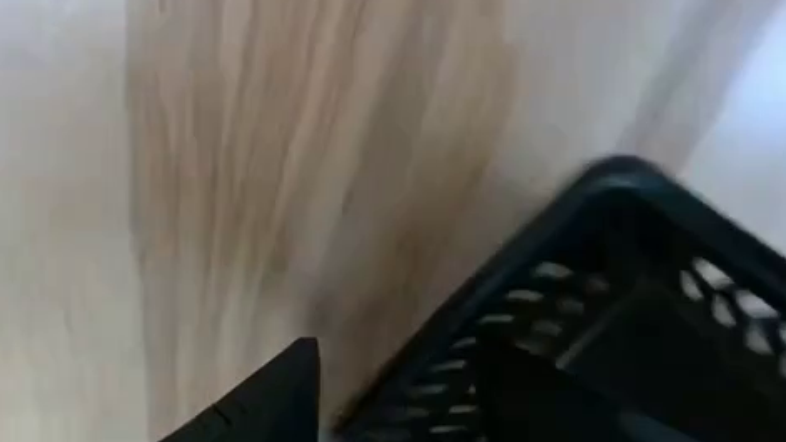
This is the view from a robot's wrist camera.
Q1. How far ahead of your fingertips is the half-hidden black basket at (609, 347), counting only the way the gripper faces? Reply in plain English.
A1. Around 5 millimetres forward.

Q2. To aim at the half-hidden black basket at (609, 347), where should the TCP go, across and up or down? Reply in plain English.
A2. Slide 46 millimetres right and 1 millimetre up.

